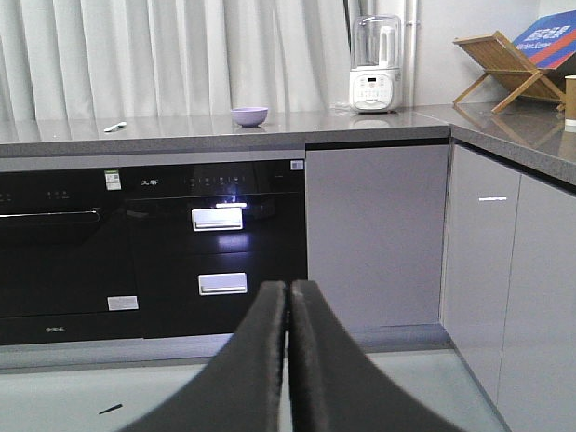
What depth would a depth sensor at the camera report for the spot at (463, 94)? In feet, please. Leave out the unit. 6.5
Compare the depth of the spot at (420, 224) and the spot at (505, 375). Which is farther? spot at (420, 224)
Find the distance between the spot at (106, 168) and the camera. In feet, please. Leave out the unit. 4.8
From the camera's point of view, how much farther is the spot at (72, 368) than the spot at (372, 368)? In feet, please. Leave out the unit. 5.2
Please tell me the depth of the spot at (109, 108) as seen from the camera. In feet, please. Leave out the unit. 6.6
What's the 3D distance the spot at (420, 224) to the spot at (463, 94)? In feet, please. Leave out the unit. 2.6
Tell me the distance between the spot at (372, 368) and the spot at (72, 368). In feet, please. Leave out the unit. 6.0
